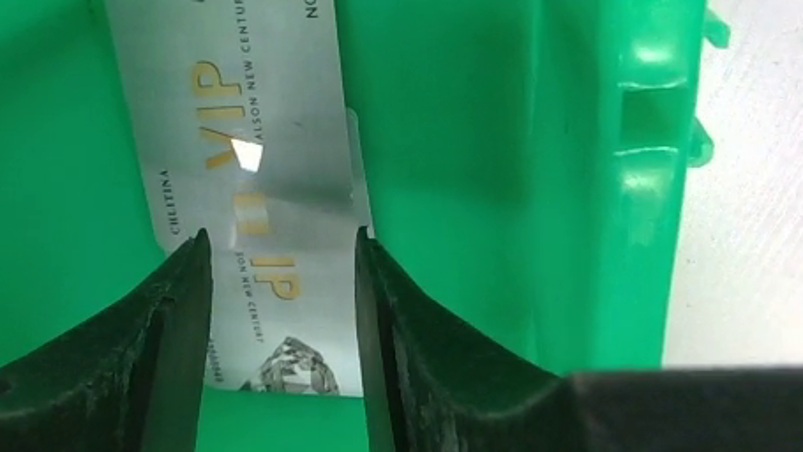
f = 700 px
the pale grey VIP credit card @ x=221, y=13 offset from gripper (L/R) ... left: 1.4 centimeters
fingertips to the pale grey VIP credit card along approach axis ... 5.0 centimeters
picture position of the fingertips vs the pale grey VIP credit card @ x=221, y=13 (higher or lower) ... lower
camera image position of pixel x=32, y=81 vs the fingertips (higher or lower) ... higher
